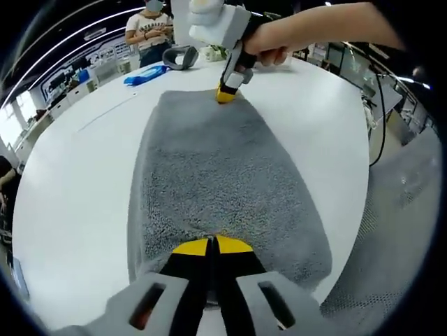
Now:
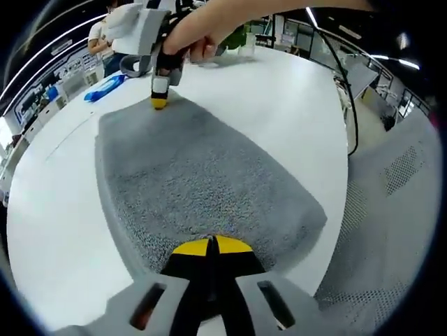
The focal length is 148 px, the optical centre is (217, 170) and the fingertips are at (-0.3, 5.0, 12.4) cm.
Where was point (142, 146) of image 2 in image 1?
[191, 132]
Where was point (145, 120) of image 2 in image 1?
[203, 109]
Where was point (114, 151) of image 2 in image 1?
[164, 127]
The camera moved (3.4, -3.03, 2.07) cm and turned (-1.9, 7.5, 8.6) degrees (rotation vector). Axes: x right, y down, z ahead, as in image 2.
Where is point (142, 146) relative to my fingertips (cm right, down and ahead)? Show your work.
Match in image 1: (191, 132)
Lens distortion: too large to triangulate
Depth ~ 17.3 cm
Right of the camera ~ -9.7 cm
Down from the camera ~ -3.1 cm
From the fingertips = (right, down, depth) - fingertips = (-9.7, -3.1, 17.3) - (-0.3, 5.0, 12.4) = (-9.4, -8.1, 4.9) cm
If I closed now, would that point be between the fingertips? no
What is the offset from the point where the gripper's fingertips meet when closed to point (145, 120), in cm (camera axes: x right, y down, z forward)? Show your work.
Match in image 1: (203, 109)
Lens distortion: too large to triangulate
Depth ~ 20.9 cm
Right of the camera ~ -11.7 cm
Down from the camera ~ -8.1 cm
From the fingertips = (right, down, depth) - fingertips = (-11.7, -8.1, 20.9) - (-0.3, 5.0, 12.4) = (-11.4, -13.1, 8.5) cm
If I closed now, would that point be between the fingertips? no
